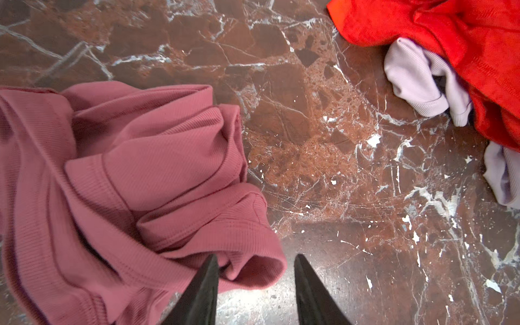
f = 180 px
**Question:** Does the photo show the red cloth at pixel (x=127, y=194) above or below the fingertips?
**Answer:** Above

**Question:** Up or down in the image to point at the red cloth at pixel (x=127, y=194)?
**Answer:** Up

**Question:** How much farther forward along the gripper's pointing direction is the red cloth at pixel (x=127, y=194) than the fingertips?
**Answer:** 0.041 m

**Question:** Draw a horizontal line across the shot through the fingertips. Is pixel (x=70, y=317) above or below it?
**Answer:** Below

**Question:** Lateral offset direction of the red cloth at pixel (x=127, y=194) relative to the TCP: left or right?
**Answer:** Left

